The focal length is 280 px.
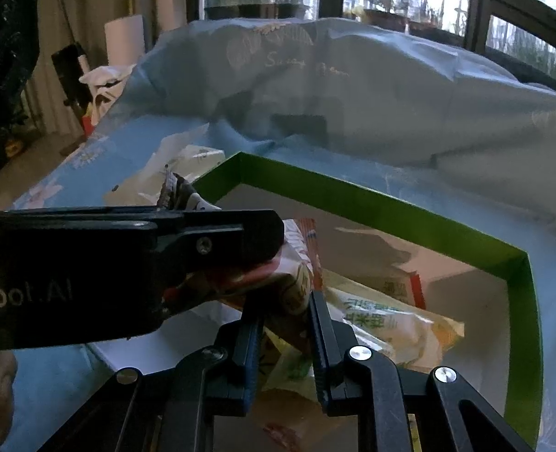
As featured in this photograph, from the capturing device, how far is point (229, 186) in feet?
0.838

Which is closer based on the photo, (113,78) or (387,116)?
(387,116)

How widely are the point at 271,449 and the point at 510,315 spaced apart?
18.8cm

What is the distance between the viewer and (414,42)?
0.385 metres

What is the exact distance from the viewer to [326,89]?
0.423 meters

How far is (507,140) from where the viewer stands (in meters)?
0.325

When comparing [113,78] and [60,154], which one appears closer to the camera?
[113,78]

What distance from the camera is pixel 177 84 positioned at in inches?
21.16

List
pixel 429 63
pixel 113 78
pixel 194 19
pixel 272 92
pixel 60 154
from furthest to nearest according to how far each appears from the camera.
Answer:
1. pixel 60 154
2. pixel 194 19
3. pixel 113 78
4. pixel 272 92
5. pixel 429 63

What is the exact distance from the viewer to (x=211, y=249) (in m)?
0.083

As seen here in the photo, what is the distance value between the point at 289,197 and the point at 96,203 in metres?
0.236

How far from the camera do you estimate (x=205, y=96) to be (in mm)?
513

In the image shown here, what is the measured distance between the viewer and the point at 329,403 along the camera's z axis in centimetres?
6.2

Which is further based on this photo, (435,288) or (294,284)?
(435,288)

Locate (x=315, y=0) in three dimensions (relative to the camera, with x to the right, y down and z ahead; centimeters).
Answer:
(14.5, -89.8, 86.6)

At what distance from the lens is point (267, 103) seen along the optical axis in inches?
18.14

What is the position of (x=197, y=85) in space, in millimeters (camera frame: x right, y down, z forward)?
(-166, -287, 517)

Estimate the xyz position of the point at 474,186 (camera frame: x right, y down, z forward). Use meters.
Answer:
(0.284, -0.057, 0.338)

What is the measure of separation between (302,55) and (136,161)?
1.051ft

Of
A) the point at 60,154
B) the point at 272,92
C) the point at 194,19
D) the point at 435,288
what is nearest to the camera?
the point at 435,288

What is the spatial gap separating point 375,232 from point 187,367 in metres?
0.190

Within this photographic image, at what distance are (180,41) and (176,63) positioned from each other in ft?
0.203

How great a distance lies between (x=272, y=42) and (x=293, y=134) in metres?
0.191
